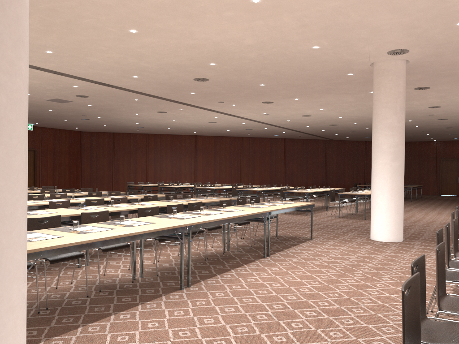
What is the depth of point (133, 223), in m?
4.96
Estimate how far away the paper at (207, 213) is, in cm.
634.7
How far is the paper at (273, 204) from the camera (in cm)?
822.6
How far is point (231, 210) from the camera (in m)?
6.86
